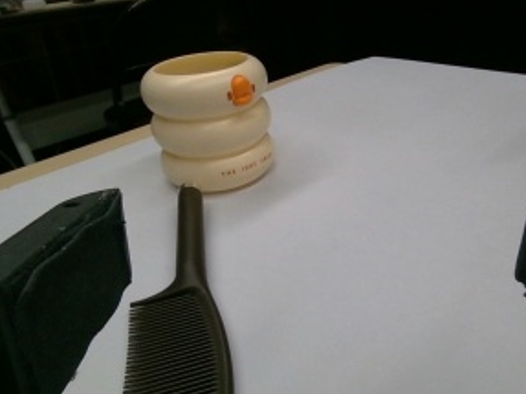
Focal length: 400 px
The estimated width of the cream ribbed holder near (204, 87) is 3.9 inches.
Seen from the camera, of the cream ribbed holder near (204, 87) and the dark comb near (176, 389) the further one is the cream ribbed holder.
